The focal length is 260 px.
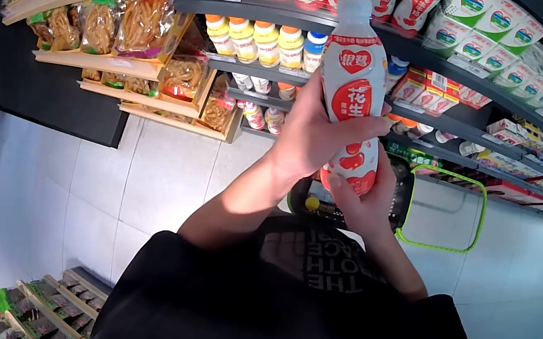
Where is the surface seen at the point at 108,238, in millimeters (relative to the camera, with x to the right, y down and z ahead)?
(-1051, 456, 1344)

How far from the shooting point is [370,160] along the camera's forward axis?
25.2cm

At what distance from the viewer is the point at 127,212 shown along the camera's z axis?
1.400 metres

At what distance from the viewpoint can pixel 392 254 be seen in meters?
0.311

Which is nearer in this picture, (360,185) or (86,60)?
(360,185)

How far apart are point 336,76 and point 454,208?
153.0 centimetres

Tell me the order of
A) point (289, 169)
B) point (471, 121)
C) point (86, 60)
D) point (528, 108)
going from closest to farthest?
point (289, 169) → point (528, 108) → point (86, 60) → point (471, 121)

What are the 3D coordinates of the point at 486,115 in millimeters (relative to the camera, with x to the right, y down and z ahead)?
(738, -175, 627)

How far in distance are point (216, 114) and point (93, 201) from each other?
103.0 cm

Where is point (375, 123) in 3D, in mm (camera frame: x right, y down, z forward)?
(96, -42, 220)

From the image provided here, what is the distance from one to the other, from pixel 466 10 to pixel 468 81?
8.71 inches

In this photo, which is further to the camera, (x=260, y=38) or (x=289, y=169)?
(x=260, y=38)

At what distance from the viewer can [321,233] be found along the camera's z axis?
0.377 m

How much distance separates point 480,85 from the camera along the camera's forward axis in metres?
0.407

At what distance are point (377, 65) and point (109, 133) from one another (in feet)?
5.094

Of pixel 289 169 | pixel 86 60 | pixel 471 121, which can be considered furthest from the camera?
pixel 471 121

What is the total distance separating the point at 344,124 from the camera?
224mm

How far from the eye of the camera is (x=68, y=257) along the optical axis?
1316mm

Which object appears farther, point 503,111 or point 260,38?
point 503,111

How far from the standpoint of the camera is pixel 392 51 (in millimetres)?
503

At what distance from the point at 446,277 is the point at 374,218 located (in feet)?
4.900

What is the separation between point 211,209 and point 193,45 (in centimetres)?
72.8

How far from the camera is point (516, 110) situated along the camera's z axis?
16.53 inches
